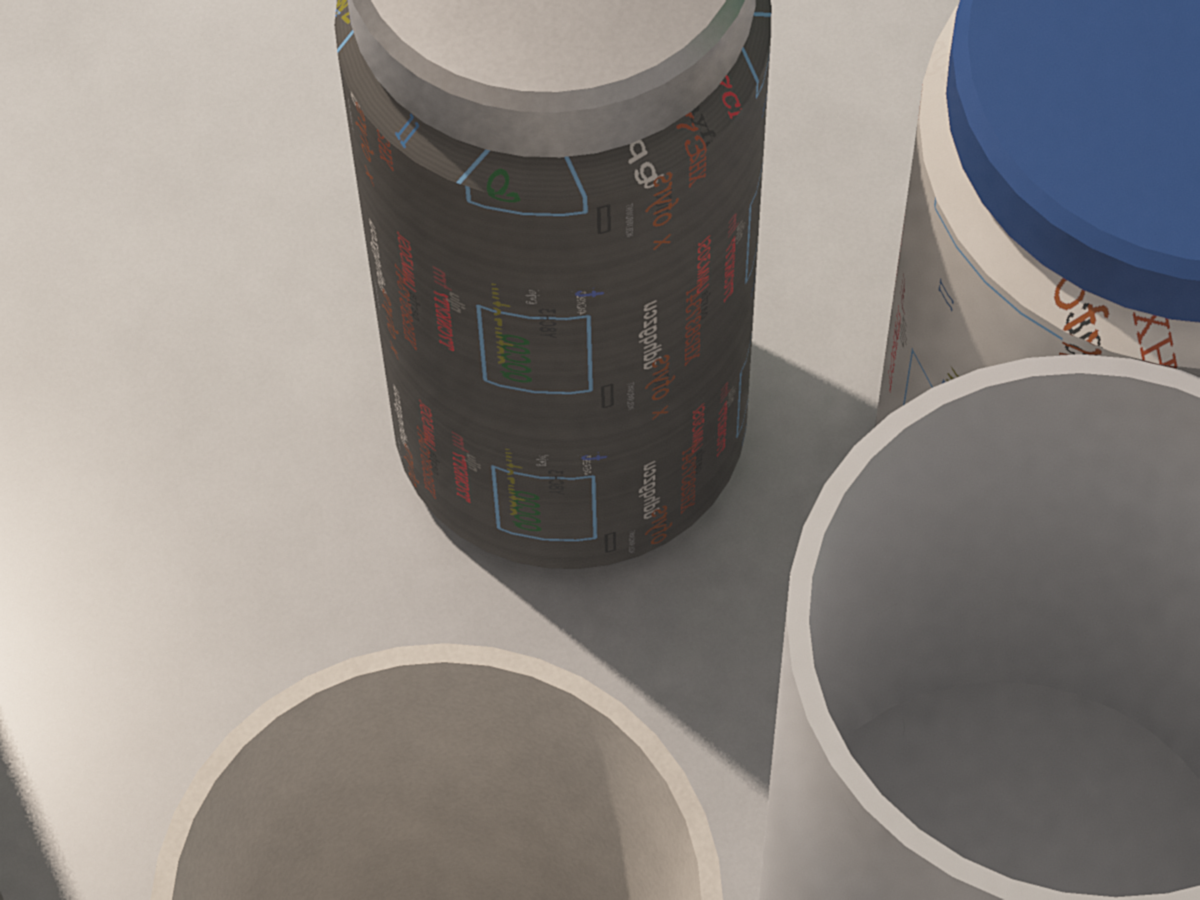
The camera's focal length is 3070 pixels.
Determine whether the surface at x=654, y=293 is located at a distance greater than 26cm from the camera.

yes

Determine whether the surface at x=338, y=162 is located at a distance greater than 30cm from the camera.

yes

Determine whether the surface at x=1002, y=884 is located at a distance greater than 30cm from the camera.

yes

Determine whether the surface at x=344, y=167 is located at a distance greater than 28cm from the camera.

yes

